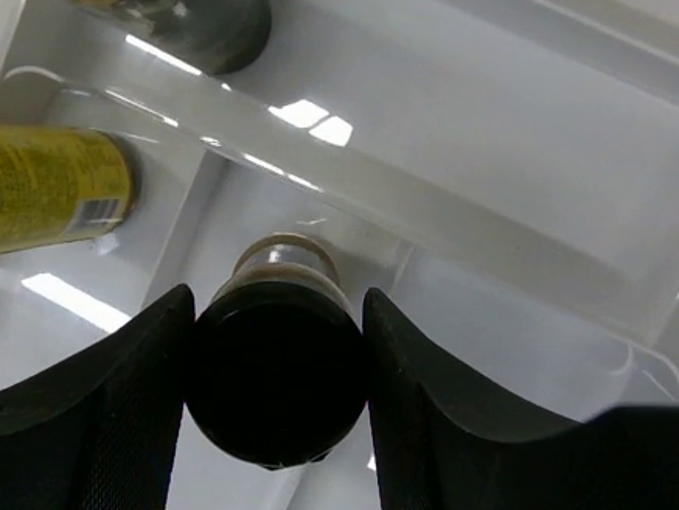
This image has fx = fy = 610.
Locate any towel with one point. The camera can't see the towel from here.
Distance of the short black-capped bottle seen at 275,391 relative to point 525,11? 0.180 m or so.
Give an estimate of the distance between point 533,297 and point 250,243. Roughly 0.114 m in a straight line.
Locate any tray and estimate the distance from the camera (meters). 536,165, 0.237 m
